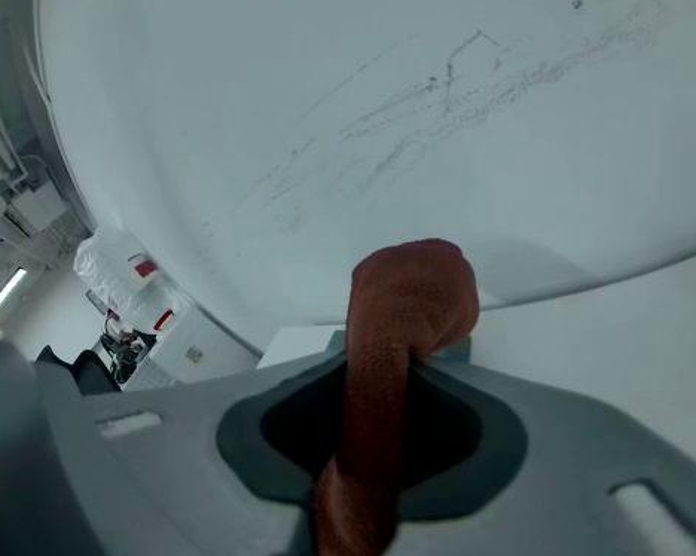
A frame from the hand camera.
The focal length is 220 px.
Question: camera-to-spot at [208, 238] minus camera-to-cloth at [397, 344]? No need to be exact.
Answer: The spot at [208, 238] is farther by 255 millimetres.

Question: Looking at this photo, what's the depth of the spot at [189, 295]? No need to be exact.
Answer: 889 millimetres.

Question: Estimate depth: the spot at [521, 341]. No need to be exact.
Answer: Somewhere near 137 millimetres.

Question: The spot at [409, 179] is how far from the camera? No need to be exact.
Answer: 137 millimetres from the camera.

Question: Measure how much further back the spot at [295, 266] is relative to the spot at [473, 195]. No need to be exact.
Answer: The spot at [295, 266] is 160 millimetres farther back.

